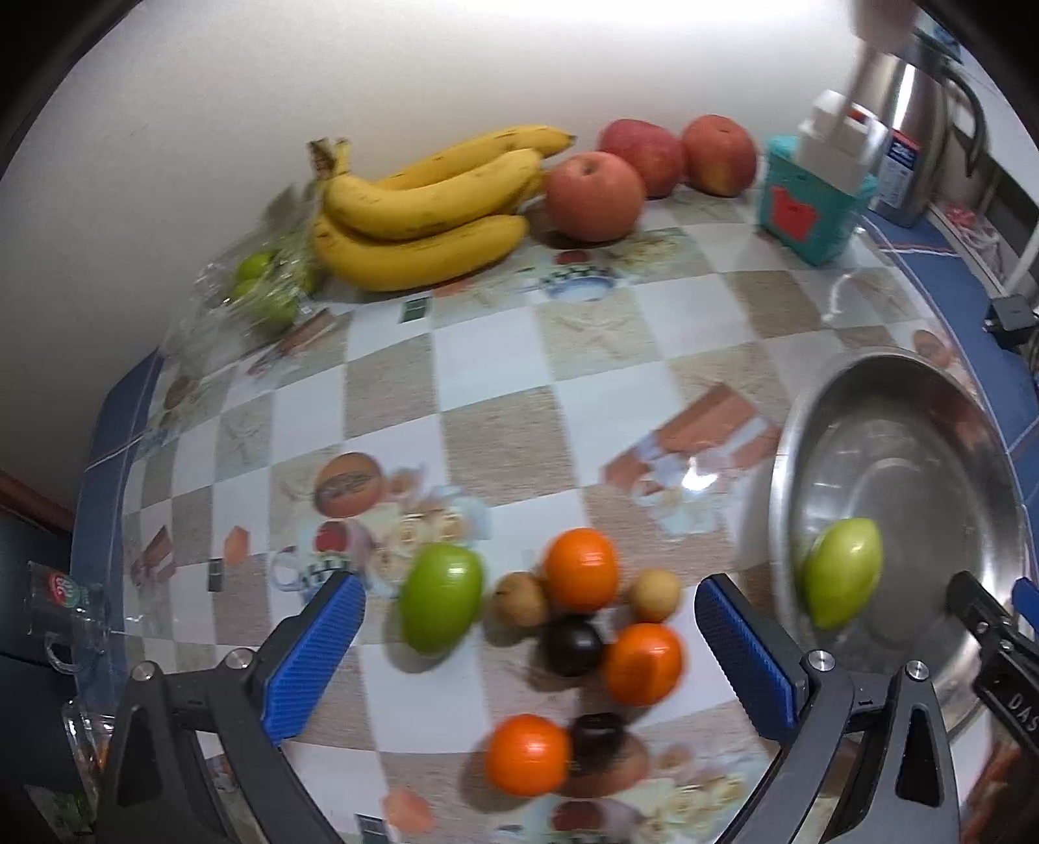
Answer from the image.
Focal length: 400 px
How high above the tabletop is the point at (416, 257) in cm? The point at (416, 257) is 2.5 centimetres above the tabletop.
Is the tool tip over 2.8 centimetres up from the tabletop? yes
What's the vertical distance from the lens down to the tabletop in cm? The lens's height over the tabletop is 18.9 centimetres.
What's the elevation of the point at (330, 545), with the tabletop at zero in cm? The point at (330, 545) is 0.0 centimetres above the tabletop.
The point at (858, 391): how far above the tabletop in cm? The point at (858, 391) is 1.6 centimetres above the tabletop.
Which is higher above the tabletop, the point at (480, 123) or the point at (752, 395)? Of the point at (480, 123) and the point at (752, 395), the point at (480, 123) is higher.
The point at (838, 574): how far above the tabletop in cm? Relative to the tabletop, the height of the point at (838, 574) is 3.2 centimetres.
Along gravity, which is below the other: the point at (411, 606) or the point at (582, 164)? The one that's lower is the point at (411, 606).
